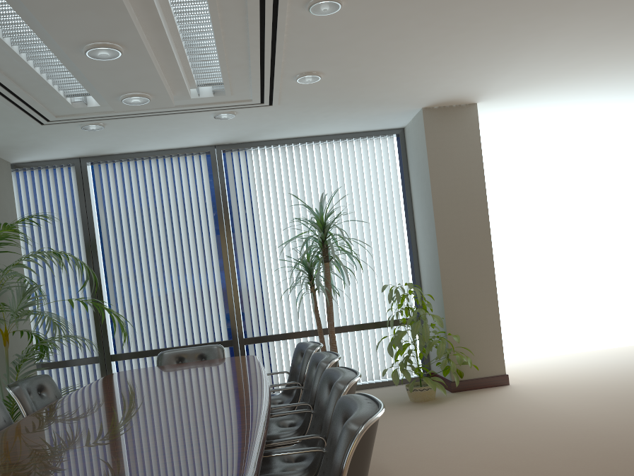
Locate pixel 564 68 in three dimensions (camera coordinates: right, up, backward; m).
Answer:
(2.29, 1.56, -5.89)

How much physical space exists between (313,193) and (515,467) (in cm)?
434

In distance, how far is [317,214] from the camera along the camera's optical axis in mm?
6768

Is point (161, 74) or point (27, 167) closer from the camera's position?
point (161, 74)

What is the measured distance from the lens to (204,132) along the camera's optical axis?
22.1 feet

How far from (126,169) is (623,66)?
17.5 feet

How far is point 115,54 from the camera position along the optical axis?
150 inches

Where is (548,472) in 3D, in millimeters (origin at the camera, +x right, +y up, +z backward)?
(1453, -1471, -3776)

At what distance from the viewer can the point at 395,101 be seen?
20.8ft

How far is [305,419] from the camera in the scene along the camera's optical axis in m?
3.86

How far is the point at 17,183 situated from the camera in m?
7.27

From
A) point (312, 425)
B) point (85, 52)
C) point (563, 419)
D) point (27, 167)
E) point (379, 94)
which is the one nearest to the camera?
point (312, 425)

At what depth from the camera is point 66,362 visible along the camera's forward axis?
23.1ft

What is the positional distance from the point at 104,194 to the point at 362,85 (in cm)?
342

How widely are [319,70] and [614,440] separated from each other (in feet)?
11.7

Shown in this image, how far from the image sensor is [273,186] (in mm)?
7478

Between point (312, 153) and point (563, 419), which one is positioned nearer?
point (563, 419)

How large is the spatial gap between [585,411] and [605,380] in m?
1.34

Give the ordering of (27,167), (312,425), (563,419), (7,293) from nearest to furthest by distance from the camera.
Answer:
(312,425) → (563,419) → (7,293) → (27,167)

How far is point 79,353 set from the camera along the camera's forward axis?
7158 mm

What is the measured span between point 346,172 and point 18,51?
13.5 ft

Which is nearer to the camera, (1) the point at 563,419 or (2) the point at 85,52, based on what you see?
(2) the point at 85,52

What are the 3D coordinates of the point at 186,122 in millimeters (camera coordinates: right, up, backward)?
(-1274, 1121, -6266)
